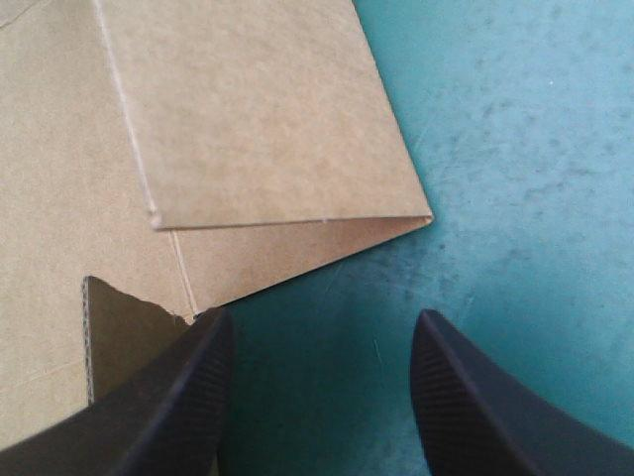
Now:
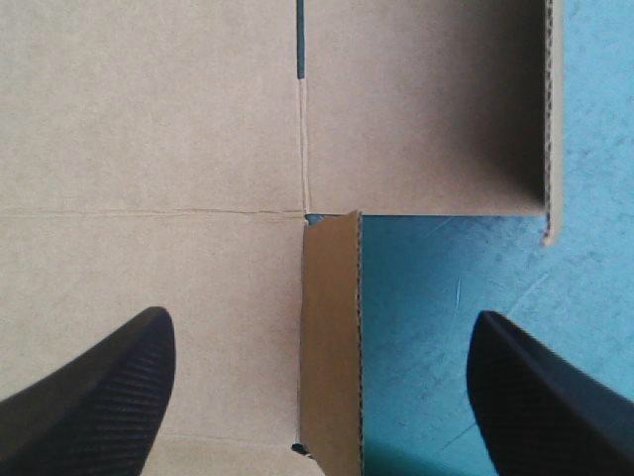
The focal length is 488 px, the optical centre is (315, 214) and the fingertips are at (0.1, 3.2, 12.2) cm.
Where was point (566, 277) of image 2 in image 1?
[495, 293]
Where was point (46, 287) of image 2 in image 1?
out of view
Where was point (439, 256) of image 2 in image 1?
[345, 315]
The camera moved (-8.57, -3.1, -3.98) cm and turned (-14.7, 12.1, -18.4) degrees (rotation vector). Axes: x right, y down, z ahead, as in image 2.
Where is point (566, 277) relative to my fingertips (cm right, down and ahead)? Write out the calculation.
In image 1: (495, 293)
Lens distortion: small
Without the rotation = (495, 293) rotated by (14.7, -12.1, 18.4) degrees = (372, 201)
Disparity in x = 372 - 566 = -194 px
Pixels from centre = 372 - 315 = 57 px
Depth = (focal length * move right - pixels from centre * move ahead) / disparity = (488 * (-8.57) - 57 * (-3.98)) / (-194) = (-4182.16 - (-226.86)) / (-194) = -3955.3 / (-194) = 20.4 cm
Right of the camera = (x - centre x) * depth / focal length = (566 - 315) * 20.4 / 488 = 10.5 cm
Down from the camera = (y - centre y) * depth / focal length = (277 - 214) * 20.4 / 488 = 2.6 cm
From the fingertips = (right, down, depth) - fingertips = (10.5, 2.6, 20.4) - (0.1, 3.2, 12.2) = (10.4, -0.6, 8.2) cm
Between the fingers? no
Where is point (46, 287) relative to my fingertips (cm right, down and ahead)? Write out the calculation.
In image 1: out of view, so can't triangulate
Depth by eye ~ 24.4 cm
Right of the camera ~ -13.3 cm
Down from the camera ~ 3.6 cm
From the fingertips = (right, down, depth) - fingertips = (-13.3, 3.6, 24.4) - (0.1, 3.2, 12.2) = (-13.4, 0.4, 12.2) cm
Between the fingers? no
